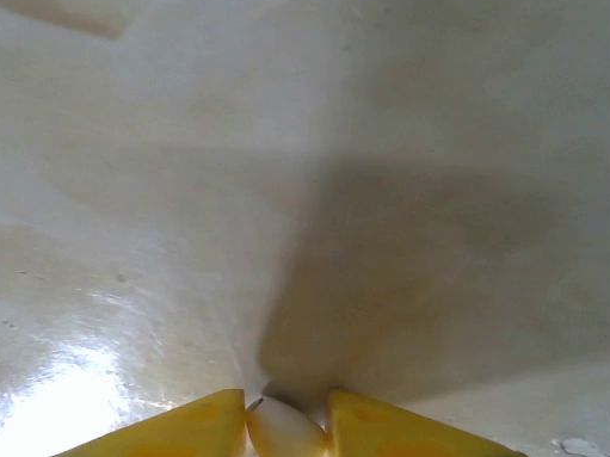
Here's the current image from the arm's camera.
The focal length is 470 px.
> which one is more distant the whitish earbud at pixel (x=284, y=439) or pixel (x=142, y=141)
the whitish earbud at pixel (x=284, y=439)
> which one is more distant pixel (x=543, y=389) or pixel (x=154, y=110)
pixel (x=543, y=389)
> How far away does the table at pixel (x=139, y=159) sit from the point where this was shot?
6.4 cm
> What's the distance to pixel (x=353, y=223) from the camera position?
6.6 cm
